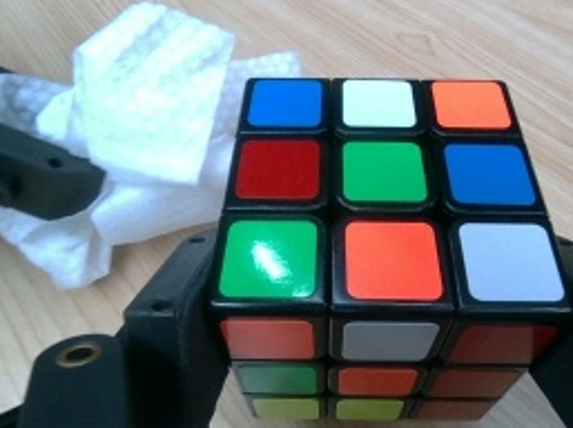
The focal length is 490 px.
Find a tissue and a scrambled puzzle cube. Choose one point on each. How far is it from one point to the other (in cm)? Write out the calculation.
Tissue: at (146, 112), depth: about 11.8 cm
Scrambled puzzle cube: at (389, 299), depth: about 6.5 cm
Offset in the image plane: about 6.5 cm
Depth offset = 11.8 - 6.5 = 5.3 cm
Total distance = sqrt(offset in the image plane^2 + depth offset^2) = sqrt(6.5^2 + 5.3^2) = 8.4 cm
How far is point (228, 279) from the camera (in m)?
0.07
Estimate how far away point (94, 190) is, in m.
0.13
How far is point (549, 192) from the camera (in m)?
0.17
